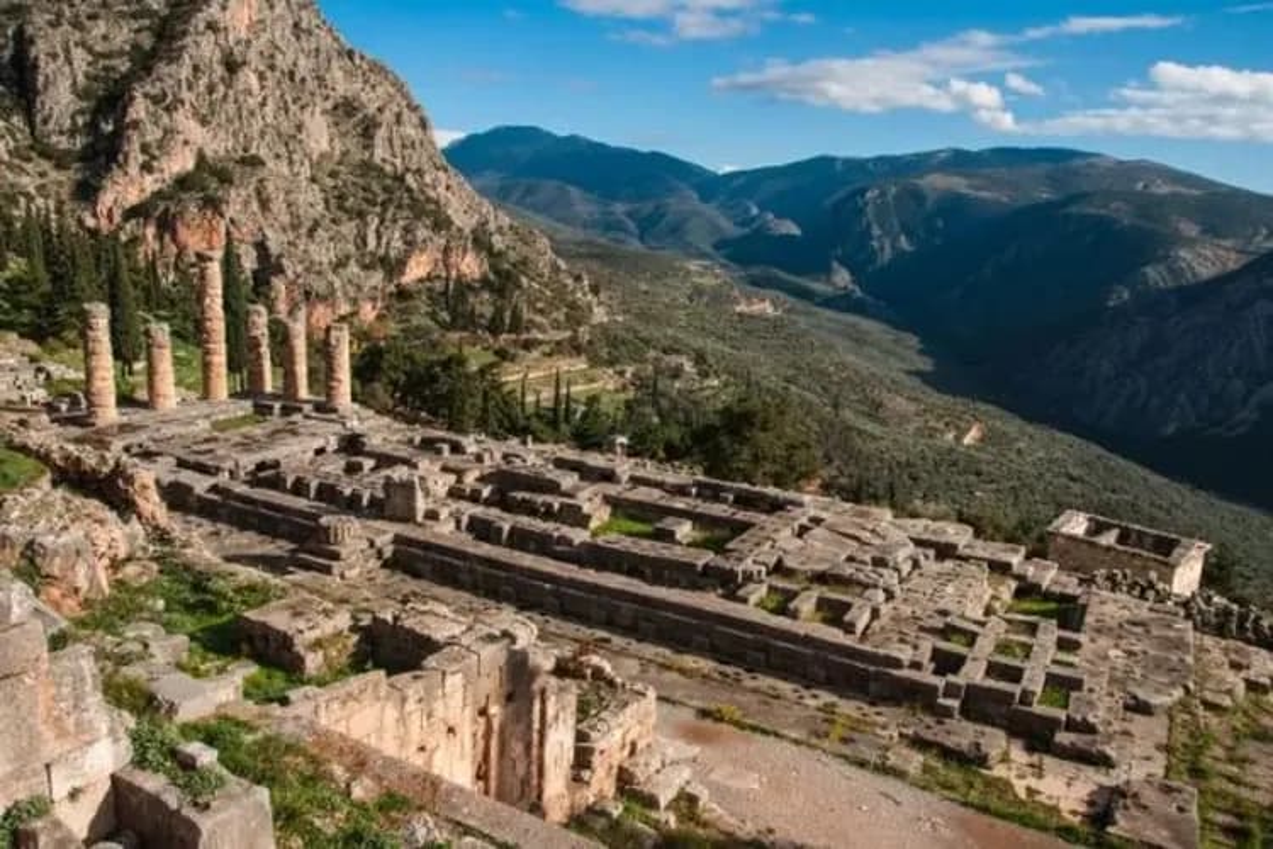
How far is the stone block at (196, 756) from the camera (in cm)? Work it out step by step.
Edges: (175, 755), (218, 755)
True size ≈ 31.7 cm
Size in the image = 218 - 175 = 43 px
Focal length ≈ 1070 px
Depth = focal length × true size / size in the image = 1070 × 31.7 / 43 = 788.8 cm
